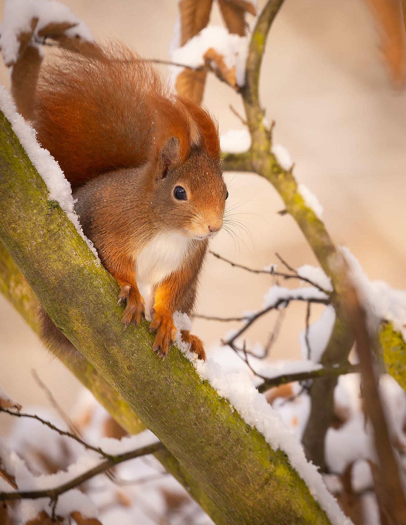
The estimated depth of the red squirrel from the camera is 46.6 cm.
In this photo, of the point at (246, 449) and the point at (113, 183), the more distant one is the point at (113, 183).
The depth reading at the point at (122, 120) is 49.1 cm.
